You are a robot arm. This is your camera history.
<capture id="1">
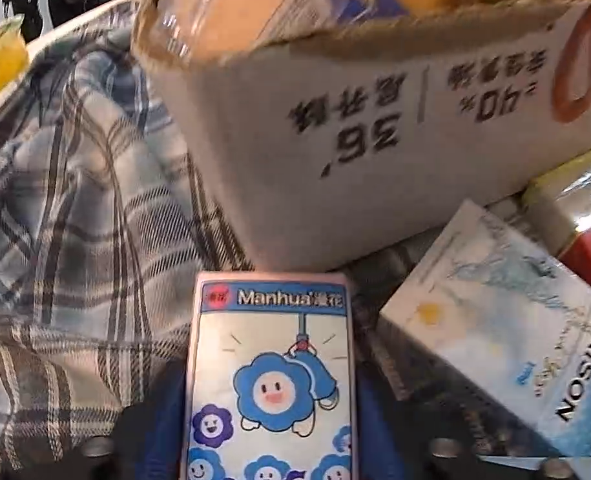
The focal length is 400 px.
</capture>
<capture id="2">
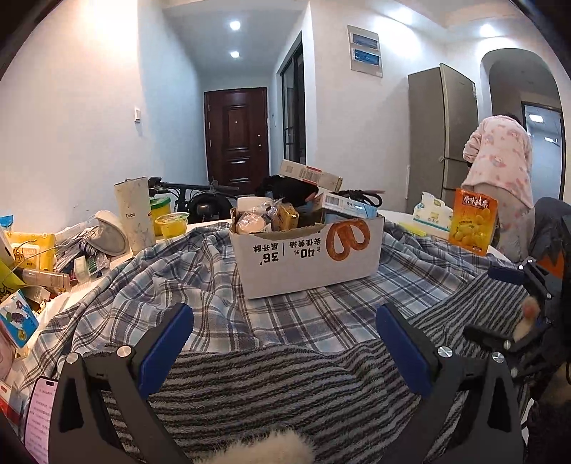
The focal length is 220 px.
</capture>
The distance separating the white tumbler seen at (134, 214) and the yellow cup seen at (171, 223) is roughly 0.10 m.
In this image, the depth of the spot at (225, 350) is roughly 0.20 m.
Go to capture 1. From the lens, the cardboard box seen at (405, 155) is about 0.11 m away.
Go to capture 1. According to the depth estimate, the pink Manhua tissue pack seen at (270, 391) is 0.10 m from the camera.
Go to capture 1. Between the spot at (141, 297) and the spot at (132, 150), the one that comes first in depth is the spot at (141, 297).
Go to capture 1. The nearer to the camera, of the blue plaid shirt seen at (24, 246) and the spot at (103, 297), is the spot at (103, 297).
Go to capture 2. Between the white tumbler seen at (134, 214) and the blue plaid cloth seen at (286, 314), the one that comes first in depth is the blue plaid cloth.
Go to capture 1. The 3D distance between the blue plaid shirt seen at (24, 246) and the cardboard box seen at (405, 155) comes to 0.18 m.
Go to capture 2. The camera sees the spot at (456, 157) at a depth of 1.28 m.
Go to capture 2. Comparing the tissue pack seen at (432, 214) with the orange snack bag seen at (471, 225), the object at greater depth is the tissue pack.
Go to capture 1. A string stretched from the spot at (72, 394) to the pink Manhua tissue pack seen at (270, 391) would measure 0.07 m.
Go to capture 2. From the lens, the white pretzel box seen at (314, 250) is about 0.28 m away.
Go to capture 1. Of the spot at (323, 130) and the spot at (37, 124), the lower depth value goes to the spot at (323, 130).
